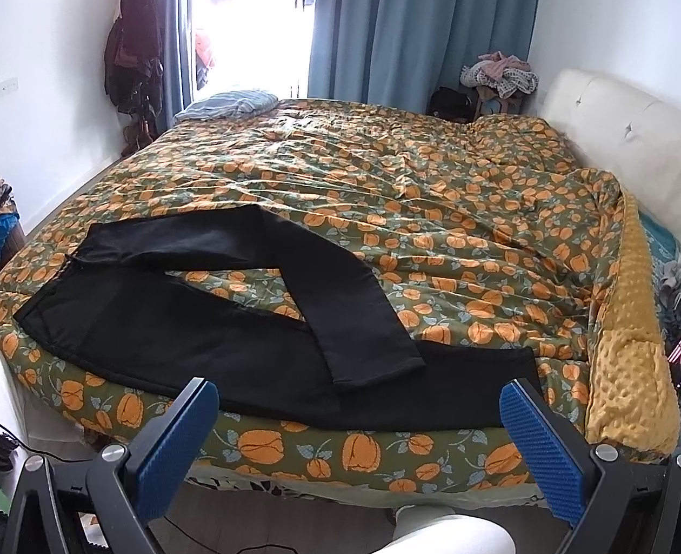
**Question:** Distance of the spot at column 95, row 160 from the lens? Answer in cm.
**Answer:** Somewhere near 203.3 centimeters.

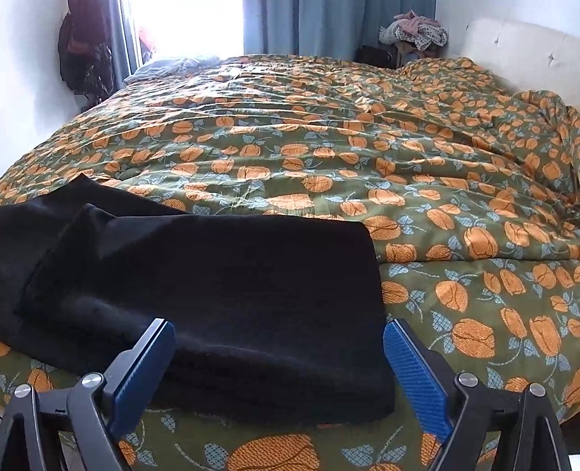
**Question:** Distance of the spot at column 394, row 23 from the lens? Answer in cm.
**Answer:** Somewhere near 158.3 centimeters.

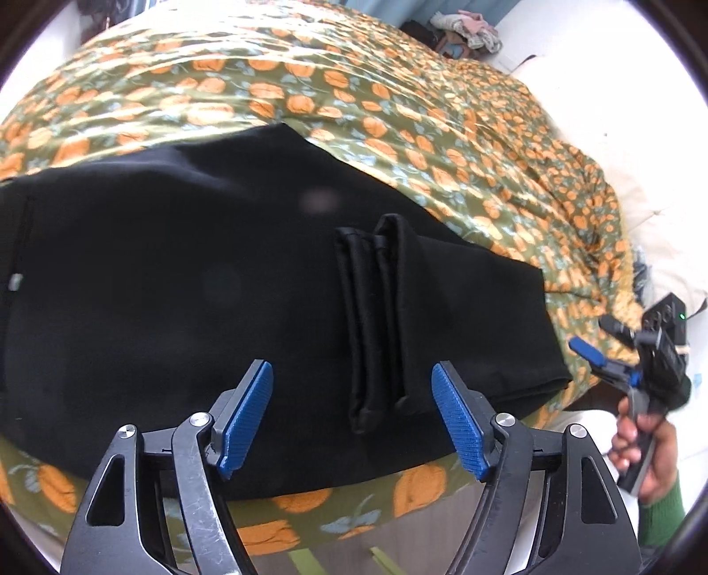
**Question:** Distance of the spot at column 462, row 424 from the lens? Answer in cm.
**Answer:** Somewhere near 7.7 centimeters.

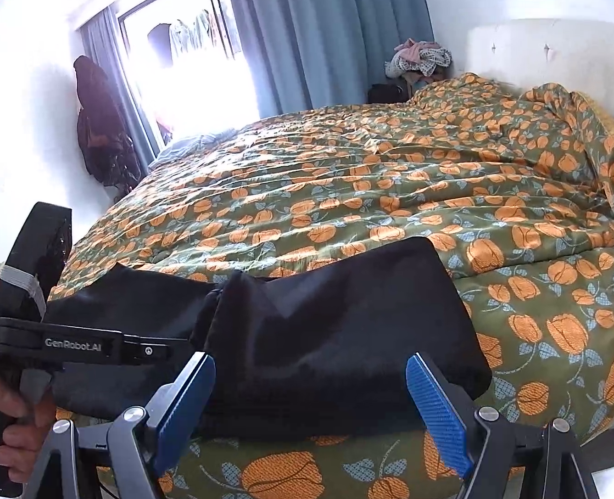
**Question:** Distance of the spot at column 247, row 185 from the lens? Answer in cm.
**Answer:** Somewhere near 59.1 centimeters.

